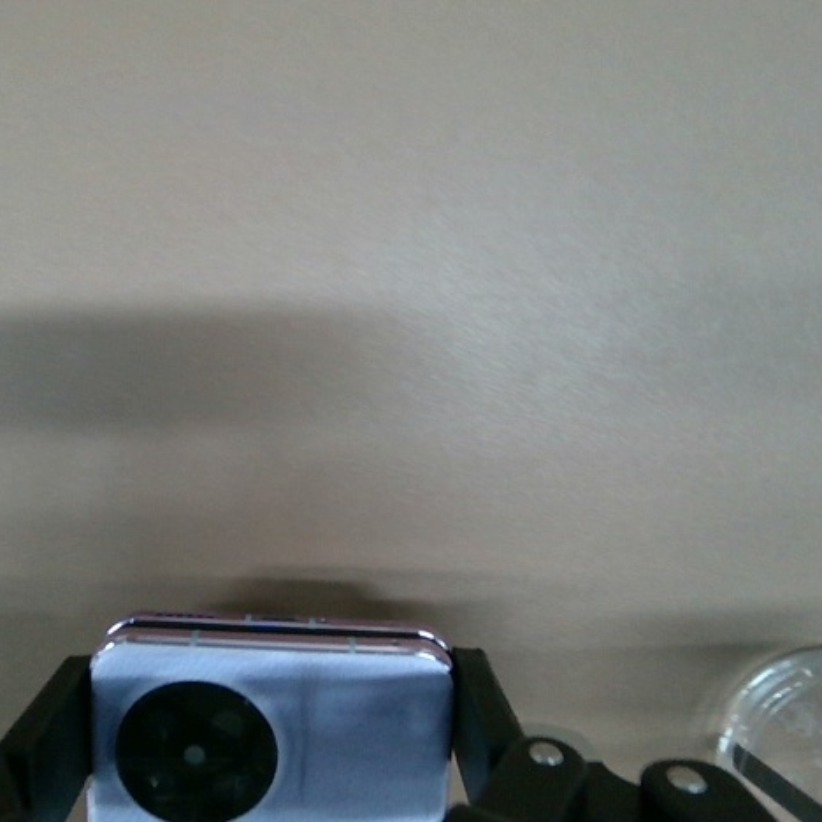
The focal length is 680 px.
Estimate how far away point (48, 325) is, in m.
0.167
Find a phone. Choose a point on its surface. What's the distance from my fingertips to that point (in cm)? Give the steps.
Where the fingertips would meet: pixel (275, 671), depth ≈ 16.4 cm
Phone: pixel (248, 728), depth ≈ 13.4 cm
Ahead = object depth - fingertip depth = 13.4 - 16.4 = -3.0 cm
Right of the fingertips ≈ -0.3 cm
Down from the fingertips ≈ 0.0 cm
Total distance = sqrt(ahead^2 + right^2 + down^2) = sqrt((-3.0)^2 + (-0.3)^2 + 0.0^2) = 3.0 cm
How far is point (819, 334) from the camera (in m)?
0.169
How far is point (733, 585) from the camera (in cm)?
17.5
